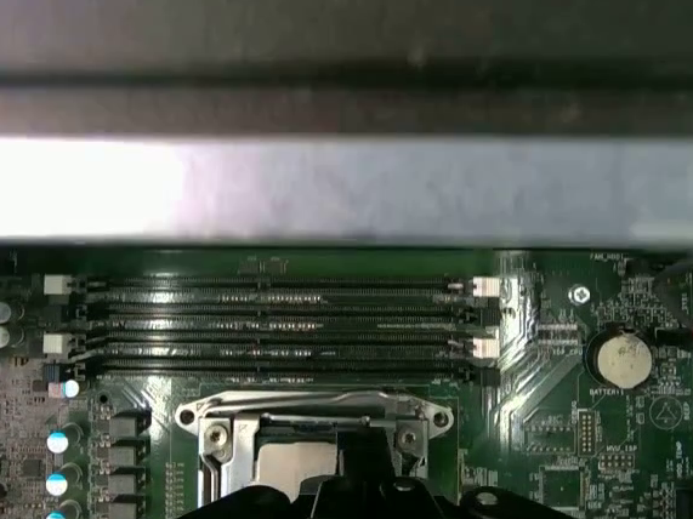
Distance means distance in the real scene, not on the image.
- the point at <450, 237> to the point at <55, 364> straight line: 169 mm
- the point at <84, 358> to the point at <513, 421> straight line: 160 mm
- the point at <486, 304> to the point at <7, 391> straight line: 179 mm
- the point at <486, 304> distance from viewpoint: 165 mm
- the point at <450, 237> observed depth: 31 mm
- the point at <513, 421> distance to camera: 179 mm
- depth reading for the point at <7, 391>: 176 mm
